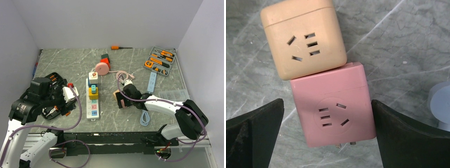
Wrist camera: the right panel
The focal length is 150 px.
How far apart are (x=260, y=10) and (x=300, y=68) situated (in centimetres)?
10.4

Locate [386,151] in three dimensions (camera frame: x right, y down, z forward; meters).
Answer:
(0.034, 0.046, 0.106)

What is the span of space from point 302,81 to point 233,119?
2.00 inches

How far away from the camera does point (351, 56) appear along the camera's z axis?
0.167 meters

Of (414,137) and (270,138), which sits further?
(270,138)

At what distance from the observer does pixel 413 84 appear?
6.59 inches

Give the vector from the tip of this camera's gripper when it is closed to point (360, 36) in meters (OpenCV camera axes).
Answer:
(0.035, -0.068, 0.013)

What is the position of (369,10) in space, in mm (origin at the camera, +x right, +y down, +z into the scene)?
(32, -76, 156)

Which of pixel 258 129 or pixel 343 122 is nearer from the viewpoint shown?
pixel 258 129

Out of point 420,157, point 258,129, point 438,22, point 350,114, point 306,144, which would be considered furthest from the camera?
point 306,144

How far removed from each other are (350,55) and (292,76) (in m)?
0.074

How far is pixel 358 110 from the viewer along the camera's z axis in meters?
0.118

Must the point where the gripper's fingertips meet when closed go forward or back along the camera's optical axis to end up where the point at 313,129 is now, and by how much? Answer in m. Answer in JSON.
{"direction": "back", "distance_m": 0.025}

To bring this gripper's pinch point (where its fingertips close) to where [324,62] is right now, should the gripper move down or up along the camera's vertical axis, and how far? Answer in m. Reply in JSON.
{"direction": "up", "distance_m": 0.034}

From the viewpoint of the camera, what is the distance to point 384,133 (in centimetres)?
11.1

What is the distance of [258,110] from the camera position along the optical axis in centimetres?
10.5

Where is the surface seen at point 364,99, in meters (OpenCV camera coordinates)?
(0.020, 0.011, 0.116)

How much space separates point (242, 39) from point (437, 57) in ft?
0.712

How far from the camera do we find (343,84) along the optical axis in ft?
0.377

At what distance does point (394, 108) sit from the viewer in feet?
0.572

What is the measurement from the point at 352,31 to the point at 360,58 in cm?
2.9

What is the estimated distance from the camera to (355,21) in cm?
15.9

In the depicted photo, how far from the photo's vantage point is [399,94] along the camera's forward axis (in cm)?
17.1

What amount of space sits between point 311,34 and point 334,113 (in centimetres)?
6.2

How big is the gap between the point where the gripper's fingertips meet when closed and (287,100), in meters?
0.062

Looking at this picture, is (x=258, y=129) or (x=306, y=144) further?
(x=306, y=144)

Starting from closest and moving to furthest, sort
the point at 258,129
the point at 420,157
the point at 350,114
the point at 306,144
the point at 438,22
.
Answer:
the point at 420,157 → the point at 258,129 → the point at 350,114 → the point at 438,22 → the point at 306,144
